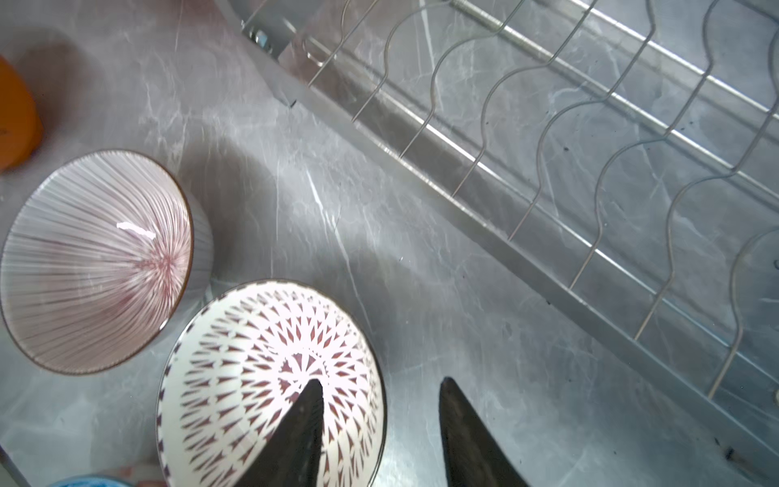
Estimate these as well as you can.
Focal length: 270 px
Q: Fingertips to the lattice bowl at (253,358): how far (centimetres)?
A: 11.7 cm
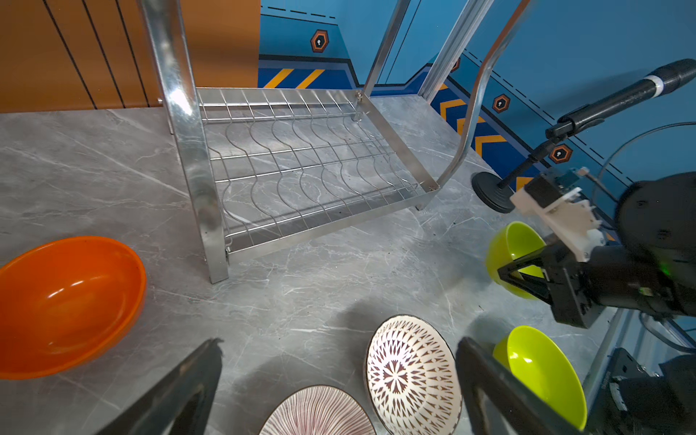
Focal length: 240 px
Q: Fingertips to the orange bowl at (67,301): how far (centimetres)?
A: 29.0 cm
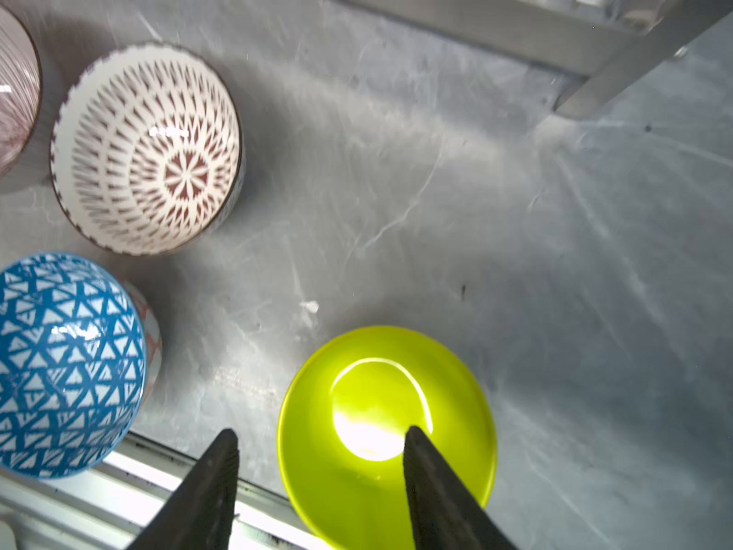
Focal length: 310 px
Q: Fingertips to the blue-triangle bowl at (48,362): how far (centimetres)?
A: 22.1 cm
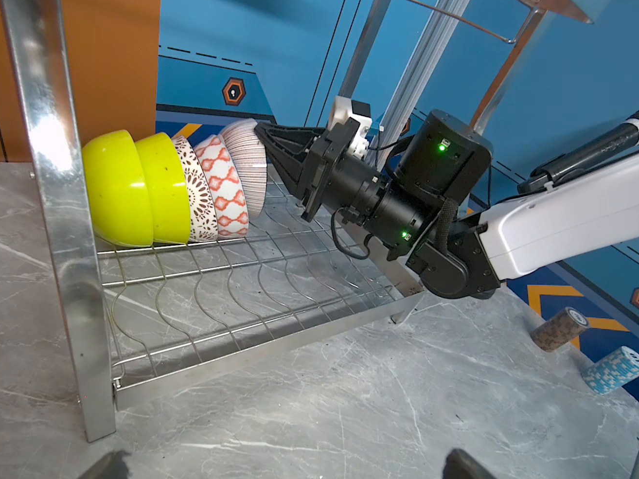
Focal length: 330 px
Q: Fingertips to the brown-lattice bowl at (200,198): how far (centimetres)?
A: 28.6 cm
